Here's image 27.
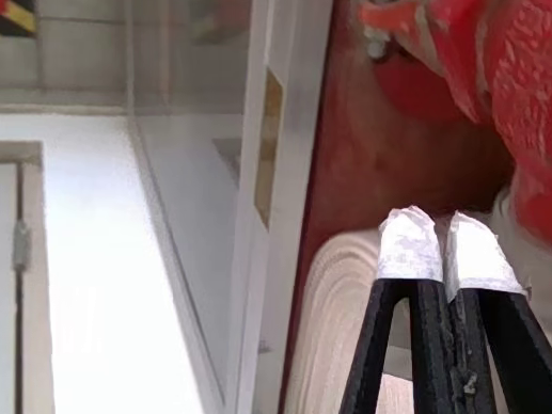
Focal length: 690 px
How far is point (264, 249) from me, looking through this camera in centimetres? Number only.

46.0

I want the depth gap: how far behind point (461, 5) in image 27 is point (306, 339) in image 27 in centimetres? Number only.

18.3

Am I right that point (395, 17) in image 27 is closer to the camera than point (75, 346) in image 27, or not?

yes

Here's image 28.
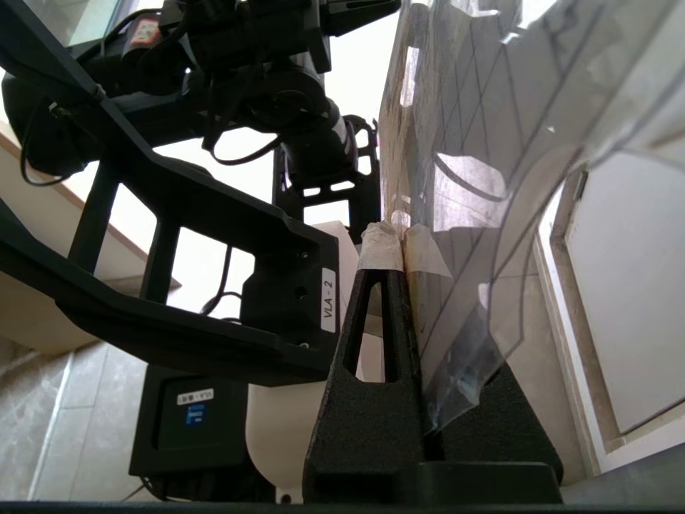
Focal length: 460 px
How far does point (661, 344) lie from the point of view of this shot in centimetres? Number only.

69.2

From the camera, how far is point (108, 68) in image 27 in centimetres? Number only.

160.1

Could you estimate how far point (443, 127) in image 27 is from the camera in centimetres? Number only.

45.8

